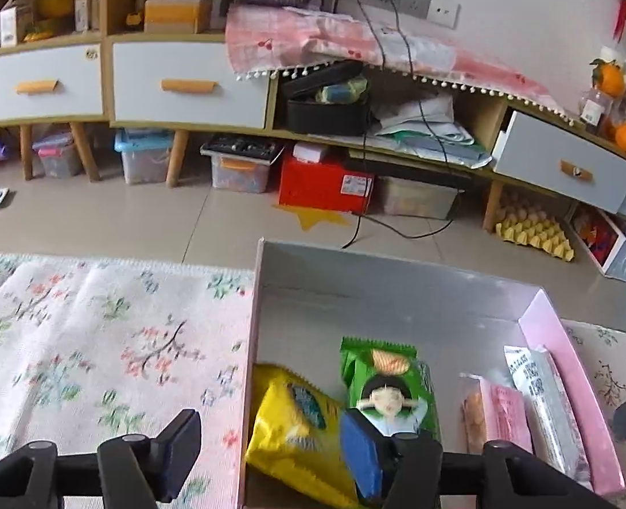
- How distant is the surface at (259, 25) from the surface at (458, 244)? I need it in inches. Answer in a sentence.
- As the crow flies, the surface at (458, 244) to the surface at (259, 25) is 27.6 inches.
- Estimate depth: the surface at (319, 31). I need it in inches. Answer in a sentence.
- From the lens, the surface at (319, 31) is about 32.8 inches away.
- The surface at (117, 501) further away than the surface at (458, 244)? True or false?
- False
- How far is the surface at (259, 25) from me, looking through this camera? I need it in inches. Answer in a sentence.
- Measured from the camera, the surface at (259, 25) is 32.4 inches away.
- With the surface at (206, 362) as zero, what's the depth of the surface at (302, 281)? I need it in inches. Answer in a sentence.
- Compared with the surface at (206, 362), the surface at (302, 281) is farther from the lens by 2.3 inches.
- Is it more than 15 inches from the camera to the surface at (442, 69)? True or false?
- True
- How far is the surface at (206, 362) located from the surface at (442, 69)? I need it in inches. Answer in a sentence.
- The segment joining the surface at (206, 362) and the surface at (442, 69) has a length of 33.4 inches.
